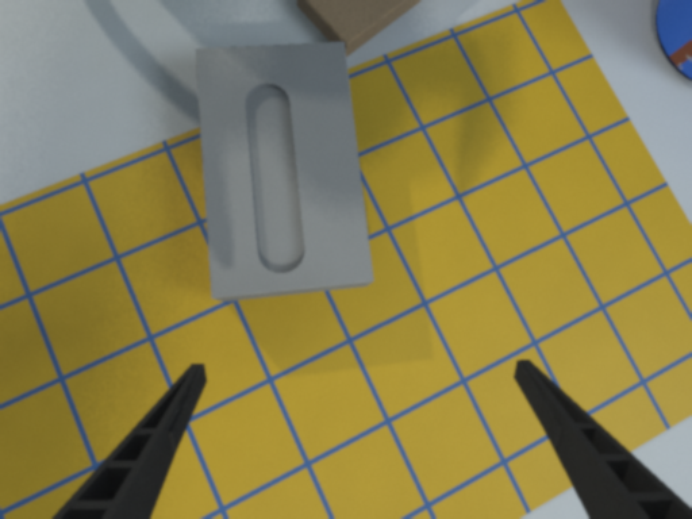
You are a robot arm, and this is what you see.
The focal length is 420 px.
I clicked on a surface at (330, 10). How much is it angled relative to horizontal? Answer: 0 deg
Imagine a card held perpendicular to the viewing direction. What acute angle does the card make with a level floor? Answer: 10 deg
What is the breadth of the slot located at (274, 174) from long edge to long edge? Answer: 0.020 metres
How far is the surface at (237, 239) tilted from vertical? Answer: 90 deg
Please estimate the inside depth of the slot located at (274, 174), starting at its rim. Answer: 0.004 metres
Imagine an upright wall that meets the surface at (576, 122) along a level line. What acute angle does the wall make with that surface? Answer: 90 deg
